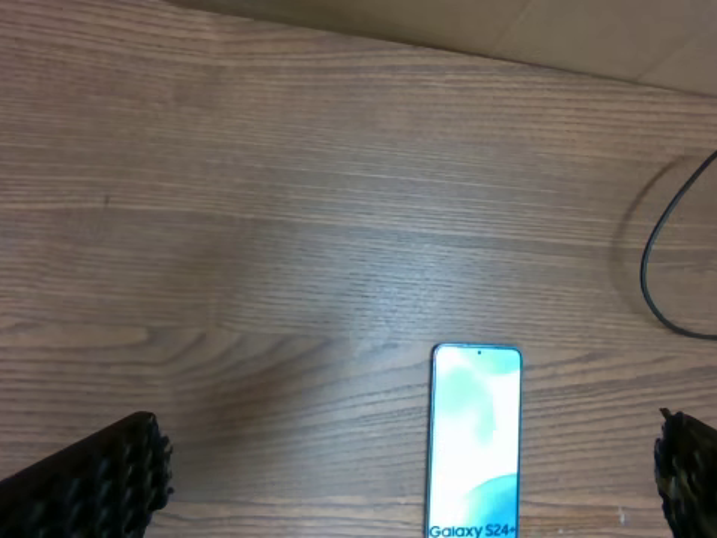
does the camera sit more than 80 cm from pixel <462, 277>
No

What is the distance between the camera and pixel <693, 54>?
39.0 cm

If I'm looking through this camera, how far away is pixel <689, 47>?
38.2 cm

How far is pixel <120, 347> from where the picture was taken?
36.6 cm

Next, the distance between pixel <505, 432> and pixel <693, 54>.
35.8 cm

